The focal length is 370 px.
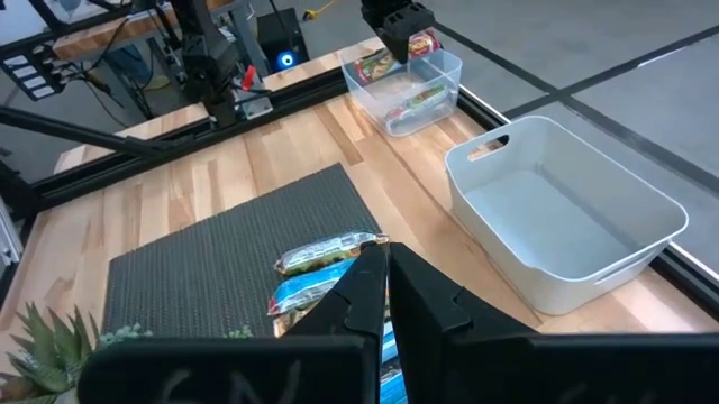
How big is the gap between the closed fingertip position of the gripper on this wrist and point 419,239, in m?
0.338

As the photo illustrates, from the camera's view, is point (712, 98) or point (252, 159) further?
point (712, 98)

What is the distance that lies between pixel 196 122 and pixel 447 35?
2431mm

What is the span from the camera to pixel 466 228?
0.436 meters

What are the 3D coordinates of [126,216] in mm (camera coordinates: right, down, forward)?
(-367, 29, 580)

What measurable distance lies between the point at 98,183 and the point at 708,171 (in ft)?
6.590

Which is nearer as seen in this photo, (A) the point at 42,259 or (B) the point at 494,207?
(B) the point at 494,207

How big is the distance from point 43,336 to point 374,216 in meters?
0.351

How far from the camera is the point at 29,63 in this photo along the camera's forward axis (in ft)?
4.575

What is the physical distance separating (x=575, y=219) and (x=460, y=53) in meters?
2.307

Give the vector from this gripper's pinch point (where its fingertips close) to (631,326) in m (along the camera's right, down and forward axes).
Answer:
(0.240, 0.098, 0.220)

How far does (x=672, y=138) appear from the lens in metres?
1.580

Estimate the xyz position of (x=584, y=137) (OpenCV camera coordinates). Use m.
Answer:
(1.063, -0.283, 1.689)

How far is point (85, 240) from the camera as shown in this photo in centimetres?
55.5

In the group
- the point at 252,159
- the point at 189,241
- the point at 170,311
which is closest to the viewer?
the point at 170,311

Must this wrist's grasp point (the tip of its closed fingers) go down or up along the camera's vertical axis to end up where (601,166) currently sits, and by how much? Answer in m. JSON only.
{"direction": "up", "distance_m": 0.051}

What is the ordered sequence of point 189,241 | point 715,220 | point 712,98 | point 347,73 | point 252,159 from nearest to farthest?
point 189,241 < point 252,159 < point 347,73 < point 715,220 < point 712,98

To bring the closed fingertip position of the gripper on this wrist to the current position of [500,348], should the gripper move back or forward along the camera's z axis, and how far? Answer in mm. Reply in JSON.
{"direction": "back", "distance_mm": 64}

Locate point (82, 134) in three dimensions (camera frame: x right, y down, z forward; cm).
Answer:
(-43.7, -10.2, 57.8)

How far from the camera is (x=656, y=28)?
2.191 metres

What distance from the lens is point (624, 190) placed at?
14.08 inches

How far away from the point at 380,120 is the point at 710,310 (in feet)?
1.450

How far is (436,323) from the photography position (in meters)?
0.064

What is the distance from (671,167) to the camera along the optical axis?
4.840ft

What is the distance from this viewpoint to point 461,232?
434 millimetres

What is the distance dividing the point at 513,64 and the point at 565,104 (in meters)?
0.503
